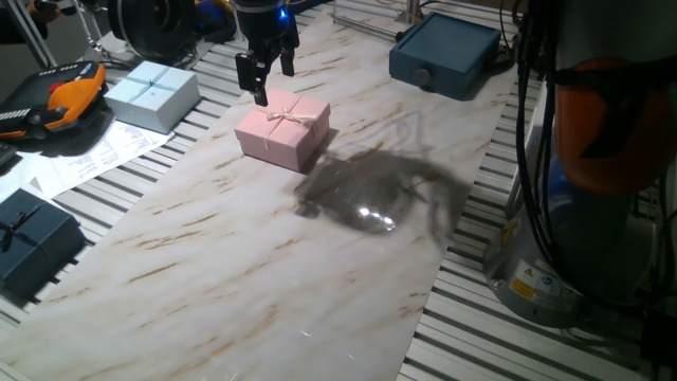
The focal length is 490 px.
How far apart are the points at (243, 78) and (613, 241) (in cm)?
57.9
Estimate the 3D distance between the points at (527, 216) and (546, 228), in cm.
3.5
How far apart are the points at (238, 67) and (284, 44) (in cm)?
9.0
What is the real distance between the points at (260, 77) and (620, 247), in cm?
57.4
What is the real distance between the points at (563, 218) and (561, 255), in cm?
5.4
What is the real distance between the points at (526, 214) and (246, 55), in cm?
47.1
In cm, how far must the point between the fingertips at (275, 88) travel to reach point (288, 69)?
4.5
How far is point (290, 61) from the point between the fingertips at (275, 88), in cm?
5.2
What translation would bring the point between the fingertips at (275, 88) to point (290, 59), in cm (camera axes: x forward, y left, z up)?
-0.2, -2.6, 4.9
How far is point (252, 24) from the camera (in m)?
0.711
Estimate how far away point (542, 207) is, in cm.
68.4
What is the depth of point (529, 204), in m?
0.702
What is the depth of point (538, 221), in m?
0.684
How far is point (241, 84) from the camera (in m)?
0.757
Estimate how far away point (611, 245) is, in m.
0.653
